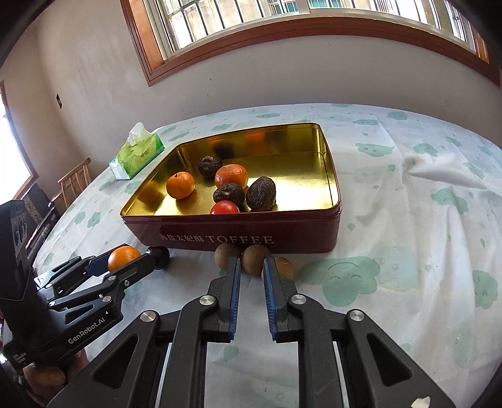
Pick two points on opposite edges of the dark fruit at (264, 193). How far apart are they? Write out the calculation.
Real size: about 3.2 cm
Edge pixels: (246, 193), (275, 193)
Apparent size = 275 - 246 = 29 px
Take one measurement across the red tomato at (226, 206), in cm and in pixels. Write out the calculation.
Real size: about 2.6 cm
Edge pixels: (211, 208), (237, 206)
Apparent size = sqrt((237 - 211)^2 + (208 - 206)^2) = 26 px
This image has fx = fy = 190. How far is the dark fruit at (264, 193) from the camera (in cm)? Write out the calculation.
Distance from the camera = focal length * real size / apparent size = 190 * 3.2 / 29 = 21.0 cm
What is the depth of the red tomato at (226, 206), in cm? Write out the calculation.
Distance from the camera = focal length * real size / apparent size = 190 * 2.6 / 26 = 19.0 cm
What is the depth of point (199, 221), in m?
0.159
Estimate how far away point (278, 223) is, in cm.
14.1
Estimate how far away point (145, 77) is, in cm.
68.0
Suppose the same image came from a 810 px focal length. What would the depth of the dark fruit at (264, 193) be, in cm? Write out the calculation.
Distance from the camera = focal length * real size / apparent size = 810 * 3.2 / 29 = 89.4 cm
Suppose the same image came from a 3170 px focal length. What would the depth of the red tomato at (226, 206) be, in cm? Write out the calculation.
Distance from the camera = focal length * real size / apparent size = 3170 * 2.6 / 26 = 317.0 cm
